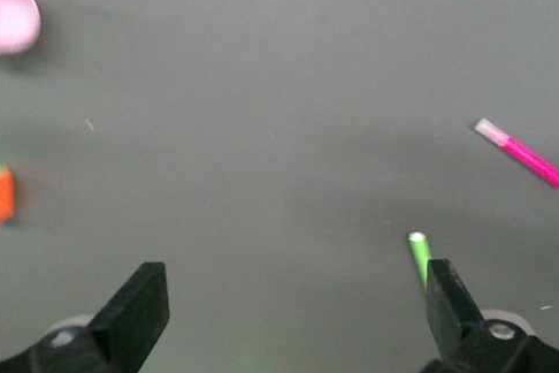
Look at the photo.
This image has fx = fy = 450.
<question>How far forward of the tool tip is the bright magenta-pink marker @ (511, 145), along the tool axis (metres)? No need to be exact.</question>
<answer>0.34 m</answer>
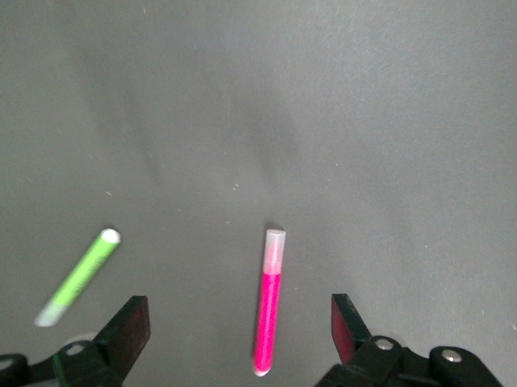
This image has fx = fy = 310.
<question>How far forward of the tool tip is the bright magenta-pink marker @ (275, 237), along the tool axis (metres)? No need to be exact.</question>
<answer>0.09 m</answer>
